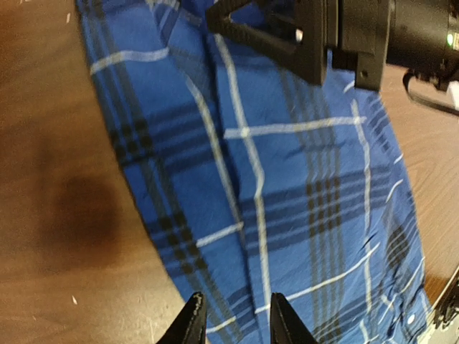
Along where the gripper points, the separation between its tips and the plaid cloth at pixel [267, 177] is 3.4 inches.
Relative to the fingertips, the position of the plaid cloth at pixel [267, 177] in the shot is higher.
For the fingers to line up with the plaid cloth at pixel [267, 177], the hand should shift 0.8 inches to the right.
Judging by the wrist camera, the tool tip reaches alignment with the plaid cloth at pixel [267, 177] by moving up.
